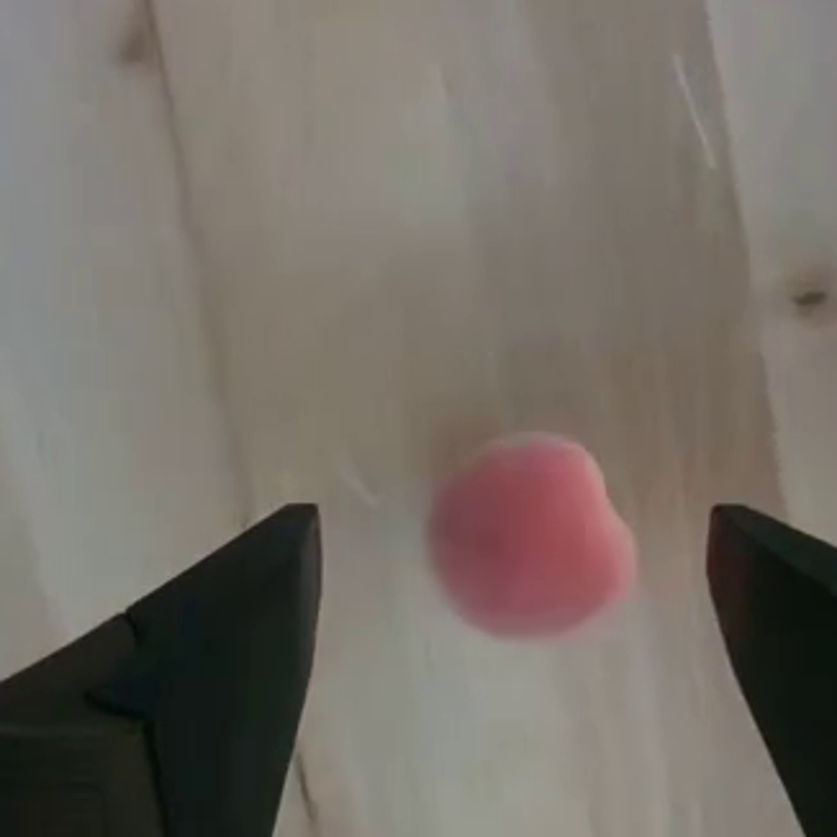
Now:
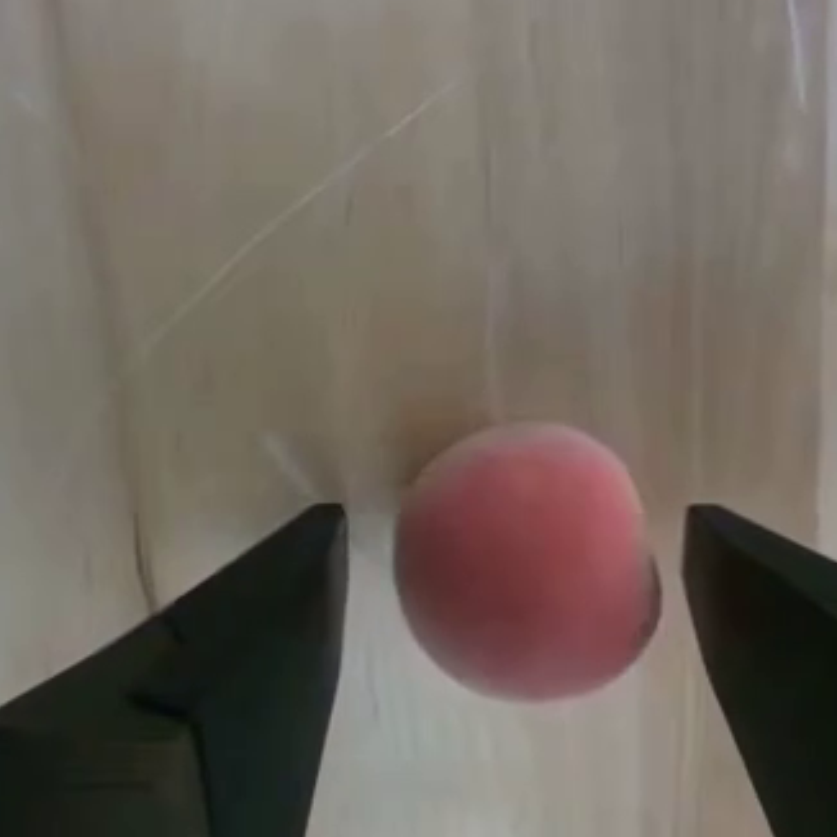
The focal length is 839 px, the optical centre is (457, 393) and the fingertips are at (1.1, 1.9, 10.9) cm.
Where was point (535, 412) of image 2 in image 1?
[532, 426]
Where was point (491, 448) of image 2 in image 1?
[491, 452]
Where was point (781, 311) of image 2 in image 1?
[724, 336]
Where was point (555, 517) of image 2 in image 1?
[539, 500]
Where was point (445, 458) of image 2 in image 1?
[461, 463]
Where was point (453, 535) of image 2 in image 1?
[462, 519]
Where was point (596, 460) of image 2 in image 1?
[574, 454]
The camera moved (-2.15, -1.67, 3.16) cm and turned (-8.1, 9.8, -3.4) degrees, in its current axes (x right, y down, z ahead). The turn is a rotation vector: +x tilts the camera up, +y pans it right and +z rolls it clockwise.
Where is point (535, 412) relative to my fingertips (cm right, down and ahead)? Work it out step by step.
In image 1: (532, 426)
Lens distortion: small
With the camera's turn undone = (532, 426) rotated by (8.1, -9.8, 3.4) degrees = (389, 307)
Shift in x = 389 - 535 = -146 px
Pixels from centre = 389 - 457 = -68 px
Depth = (focal length · move right - pixels from centre · move ahead) / shift = (839 · (-2.15) - (-68) · 3.16) / (-146) = (-1803.85 - (-214.88)) / (-146) = -1588.97 / (-146) = 10.9 cm
Right of the camera = (x - centre x) · depth / focal length = (535 - 457) · 10.9 / 839 = 1.0 cm
Down from the camera = (y - centre y) · depth / focal length = (412 - 393) · 10.9 / 839 = 0.2 cm
Offset = (right, down, depth) - fingertips = (1.0, 0.2, 10.9) - (1.1, 1.9, 10.9) = (-0.1, -1.7, 0.0) cm
If I closed now, would that point be between the fingertips? maybe
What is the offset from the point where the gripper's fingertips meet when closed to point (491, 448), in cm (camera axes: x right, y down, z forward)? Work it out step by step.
In image 1: (491, 452)
Lens distortion: small
With the camera's turn undone = (491, 452) rotated by (8.1, -9.8, 3.4) degrees = (347, 331)
Shift in x = 347 - 491 = -144 px
Pixels from centre = 347 - 457 = -110 px
Depth = (focal length · move right - pixels from centre · move ahead) / shift = (839 · (-2.15) - (-110) · 3.16) / (-144) = (-1803.85 - (-347.6)) / (-144) = -1456.25 / (-144) = 10.1 cm
Right of the camera = (x - centre x) · depth / focal length = (491 - 457) · 10.1 / 839 = 0.4 cm
Down from the camera = (y - centre y) · depth / focal length = (448 - 393) · 10.1 / 839 = 0.7 cm
Offset = (right, down, depth) - fingertips = (0.4, 0.7, 10.1) - (1.1, 1.9, 10.9) = (-0.7, -1.2, -0.8) cm
If I closed now, would that point be between the fingertips? maybe
